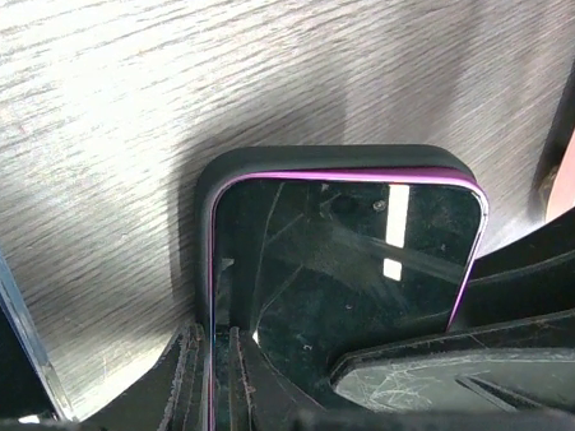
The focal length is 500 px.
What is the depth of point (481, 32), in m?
0.20
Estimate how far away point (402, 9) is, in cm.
15.5
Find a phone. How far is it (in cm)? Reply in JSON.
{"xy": [337, 249], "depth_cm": 13.2}
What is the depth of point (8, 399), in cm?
10.8
